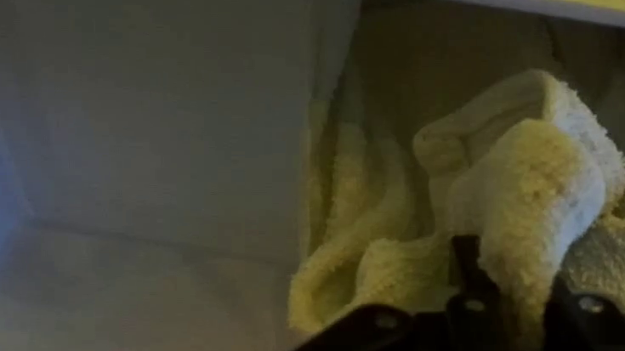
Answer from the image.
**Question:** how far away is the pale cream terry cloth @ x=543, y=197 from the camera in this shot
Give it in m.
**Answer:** About 0.136 metres.

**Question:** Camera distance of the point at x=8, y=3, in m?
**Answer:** It's 0.372 metres away.

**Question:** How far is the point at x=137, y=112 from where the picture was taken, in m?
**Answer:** Somewhere near 0.401 metres.

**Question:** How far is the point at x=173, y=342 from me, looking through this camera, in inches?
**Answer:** 16.1 inches or so.

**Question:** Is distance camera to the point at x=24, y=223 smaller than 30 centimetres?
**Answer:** No.

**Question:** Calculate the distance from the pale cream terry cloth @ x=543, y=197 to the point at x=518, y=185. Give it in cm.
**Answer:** That's roughly 0.6 centimetres.

